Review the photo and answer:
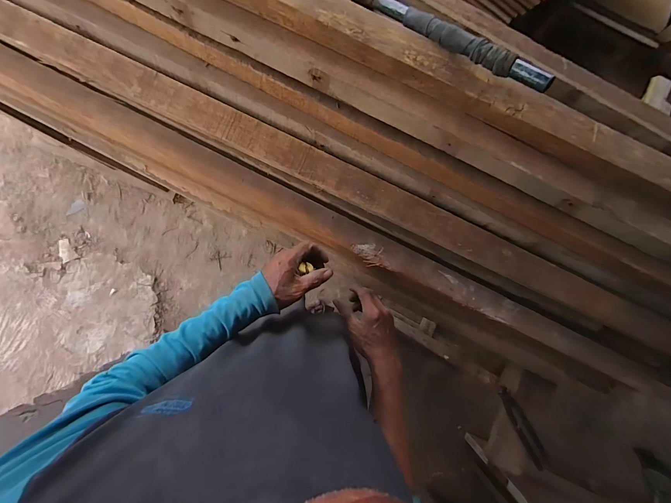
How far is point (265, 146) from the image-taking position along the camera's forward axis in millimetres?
503

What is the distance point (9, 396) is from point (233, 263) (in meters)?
1.055

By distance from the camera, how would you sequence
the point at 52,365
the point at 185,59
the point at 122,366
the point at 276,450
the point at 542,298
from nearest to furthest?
the point at 276,450 < the point at 122,366 < the point at 185,59 < the point at 542,298 < the point at 52,365

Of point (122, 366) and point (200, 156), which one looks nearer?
point (122, 366)

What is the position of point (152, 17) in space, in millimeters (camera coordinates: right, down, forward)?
(-287, -367, 458)

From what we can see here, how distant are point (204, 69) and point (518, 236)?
631 mm

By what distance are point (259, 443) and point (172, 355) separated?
23.5 cm

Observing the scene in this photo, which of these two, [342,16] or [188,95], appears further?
[188,95]

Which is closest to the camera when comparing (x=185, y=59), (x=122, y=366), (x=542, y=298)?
(x=122, y=366)

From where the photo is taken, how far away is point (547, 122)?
17.39 inches

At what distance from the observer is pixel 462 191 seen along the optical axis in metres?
0.510

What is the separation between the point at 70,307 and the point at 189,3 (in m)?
1.377

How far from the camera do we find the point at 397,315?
4.847ft

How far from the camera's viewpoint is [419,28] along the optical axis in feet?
1.416

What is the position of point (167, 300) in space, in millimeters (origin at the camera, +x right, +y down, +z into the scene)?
(-774, 227, 1344)

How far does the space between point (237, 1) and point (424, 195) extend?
0.412 meters

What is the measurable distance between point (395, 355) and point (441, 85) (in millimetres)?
436

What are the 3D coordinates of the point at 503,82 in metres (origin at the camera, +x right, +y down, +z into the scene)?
(0.249, -0.250, 0.433)

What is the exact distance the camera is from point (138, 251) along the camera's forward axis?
134.6 cm

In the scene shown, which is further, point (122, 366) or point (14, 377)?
point (14, 377)

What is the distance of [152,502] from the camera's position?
0.554ft

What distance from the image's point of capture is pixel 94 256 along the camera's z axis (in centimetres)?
131.4

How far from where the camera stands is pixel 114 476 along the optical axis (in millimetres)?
182
